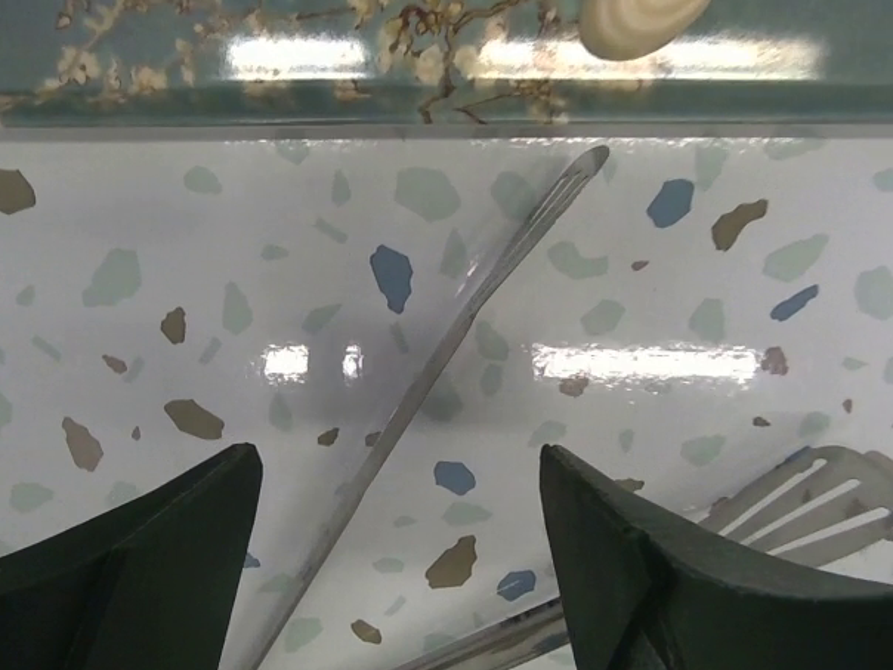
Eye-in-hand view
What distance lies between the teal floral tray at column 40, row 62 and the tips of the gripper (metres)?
The teal floral tray at column 40, row 62 lies roughly 0.150 m from the fingertips.
